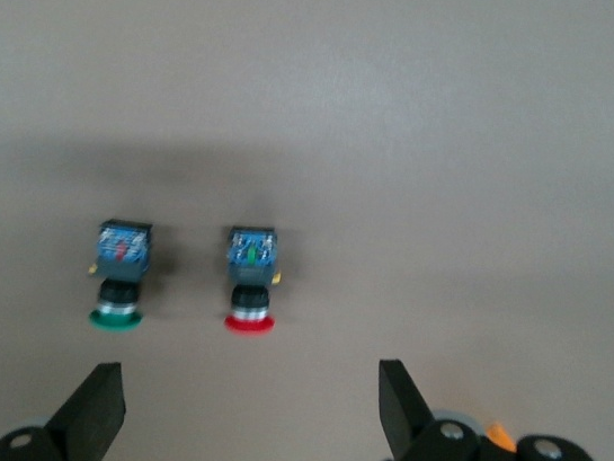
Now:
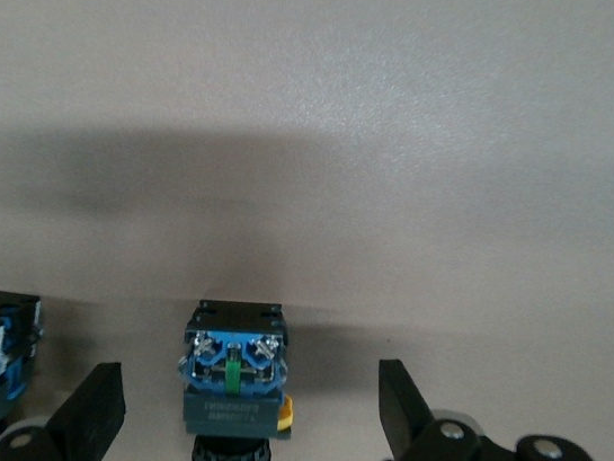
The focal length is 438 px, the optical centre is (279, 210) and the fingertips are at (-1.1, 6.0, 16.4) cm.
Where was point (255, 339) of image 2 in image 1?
[262, 238]
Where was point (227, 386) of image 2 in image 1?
[248, 260]
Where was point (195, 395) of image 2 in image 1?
[234, 265]
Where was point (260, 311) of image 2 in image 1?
[263, 229]
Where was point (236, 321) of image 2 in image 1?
[252, 230]
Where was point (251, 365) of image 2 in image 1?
[260, 251]
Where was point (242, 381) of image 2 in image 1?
[256, 258]
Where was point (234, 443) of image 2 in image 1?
[252, 289]
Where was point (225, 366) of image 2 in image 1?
[248, 251]
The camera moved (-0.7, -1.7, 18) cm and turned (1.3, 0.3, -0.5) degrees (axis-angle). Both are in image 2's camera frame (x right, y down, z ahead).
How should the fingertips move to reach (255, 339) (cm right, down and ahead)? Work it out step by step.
Same point in image 1: (262, 238)
Lens distortion: small
Without the rotation = (262, 238) rotated by (-1.3, -0.3, 0.5) degrees = (259, 248)
Parallax in y = 248 - 339 = -91 px
Pixels from centre = 248 - 210 = 38 px
Depth = (focal length * move down - pixels from centre * move ahead) / parallax = (438 * (-1.7) - 38 * 18) / (-91) = (-744.6 - 684) / (-91) = -1428.6 / (-91) = 15.7 cm
Right of the camera = (x - centre x) * depth / focal length = (255 - 279) * 15.7 / 438 = -0.9 cm
Down from the camera = (y - centre y) * depth / focal length = (339 - 210) * 15.7 / 438 = 4.6 cm
From the fingertips = (right, down, depth) - fingertips = (-0.9, 4.6, 15.7) - (-1.1, 6.0, 16.4) = (0.2, -1.4, -0.7) cm
Would the fingertips close on that exact spot? maybe
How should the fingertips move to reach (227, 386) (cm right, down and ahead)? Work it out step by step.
Same point in image 1: (248, 260)
Lens distortion: small
Without the rotation = (248, 260) rotated by (-1.3, -0.3, 0.5) degrees = (245, 270)
Parallax in y = 270 - 386 = -116 px
Pixels from centre = 270 - 210 = 60 px
Depth = (focal length * move down - pixels from centre * move ahead) / parallax = (438 * (-1.7) - 60 * 18) / (-116) = (-744.6 - 1080) / (-116) = -1824.6 / (-116) = 15.7 cm
Right of the camera = (x - centre x) * depth / focal length = (227 - 279) * 15.7 / 438 = -1.9 cm
Down from the camera = (y - centre y) * depth / focal length = (386 - 210) * 15.7 / 438 = 6.3 cm
From the fingertips = (right, down, depth) - fingertips = (-1.9, 6.3, 15.7) - (-1.1, 6.0, 16.4) = (-0.8, 0.3, -0.7) cm
Would the fingertips close on that exact spot? yes
